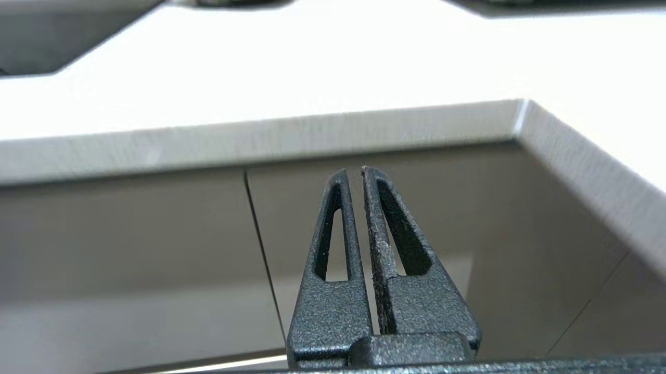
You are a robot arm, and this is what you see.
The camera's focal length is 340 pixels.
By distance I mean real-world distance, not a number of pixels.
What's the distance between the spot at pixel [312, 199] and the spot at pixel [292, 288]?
12.2 cm
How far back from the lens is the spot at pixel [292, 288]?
35.3 cm
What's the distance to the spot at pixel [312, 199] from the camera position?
28.2 cm
